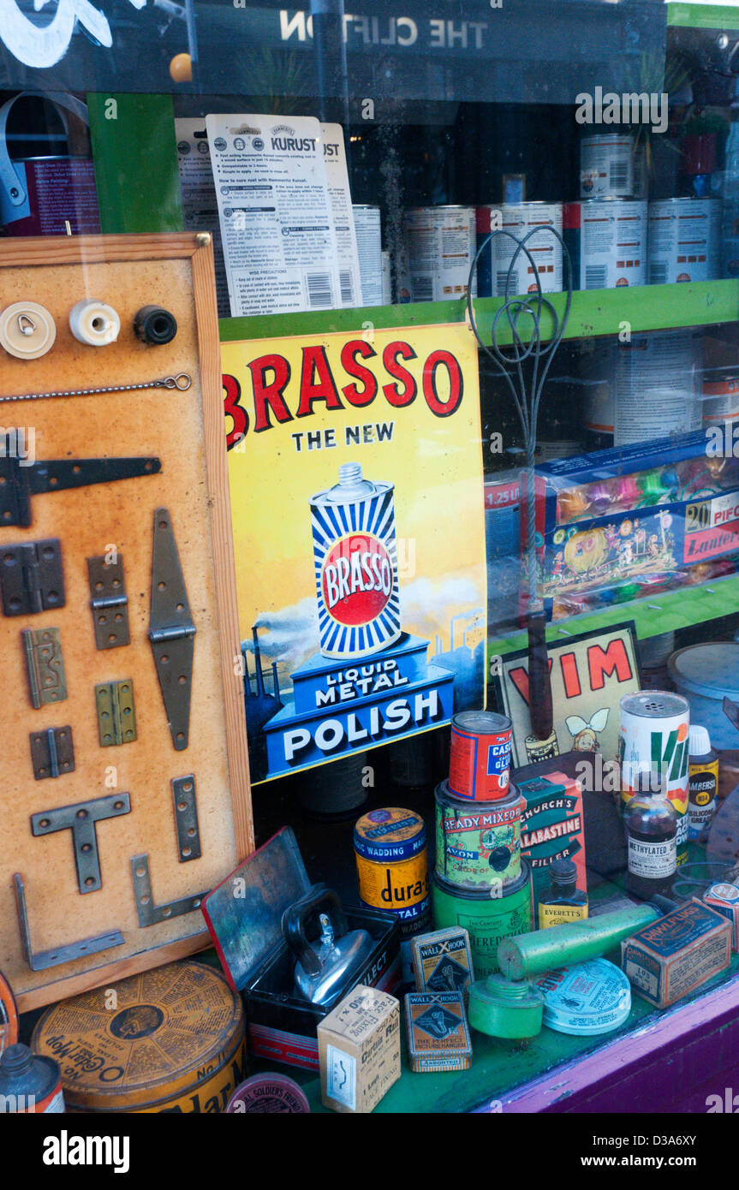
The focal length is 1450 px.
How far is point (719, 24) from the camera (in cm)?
151.4
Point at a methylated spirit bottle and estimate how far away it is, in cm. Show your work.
Pixel: (650, 838)
Edge pixels: (649, 772), (651, 896)
Size in pixels = sqrt((651 - 649)**2 + (896 - 772)**2) = 124 px
Physical size ~ 12.5 cm
Depth = focal length * physical size / size in pixels = 1450 * 12.5 / 124 = 146.2 cm
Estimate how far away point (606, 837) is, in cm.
152.0
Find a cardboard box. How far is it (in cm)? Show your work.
Pixel: (552, 829)
Edge pixels: (536, 919), (551, 772)
Size in pixels = sqrt((551 - 536)**2 + (919 - 772)**2) = 148 px
Physical size ~ 14.5 cm
Depth = focal length * physical size / size in pixels = 1450 * 14.5 / 148 = 142.1 cm
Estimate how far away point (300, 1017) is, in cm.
121.8
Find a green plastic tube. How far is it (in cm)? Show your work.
Pixel: (570, 942)
Edge pixels: (498, 965), (659, 913)
Size in pixels = sqrt((659 - 498)**2 + (965 - 913)**2) = 169 px
Physical size ~ 15.6 cm
Depth = focal length * physical size / size in pixels = 1450 * 15.6 / 169 = 133.8 cm
